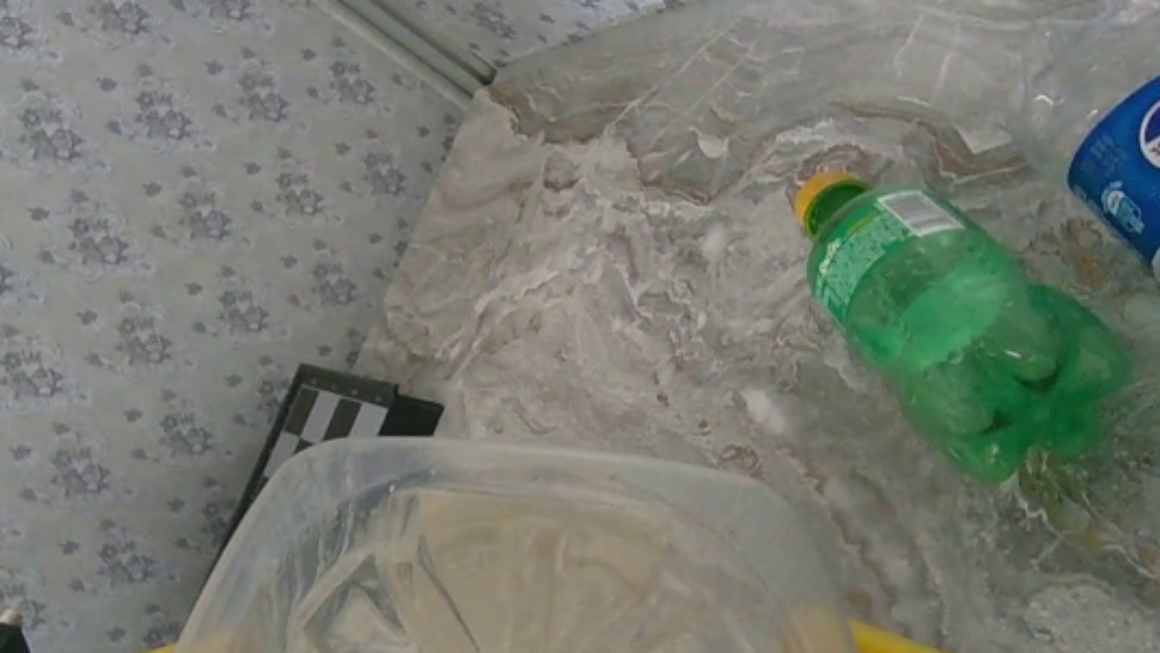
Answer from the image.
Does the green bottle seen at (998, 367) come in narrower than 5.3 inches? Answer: yes
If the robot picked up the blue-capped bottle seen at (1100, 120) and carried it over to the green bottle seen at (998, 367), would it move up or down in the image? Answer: down
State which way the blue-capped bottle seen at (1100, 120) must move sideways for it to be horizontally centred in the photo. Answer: left
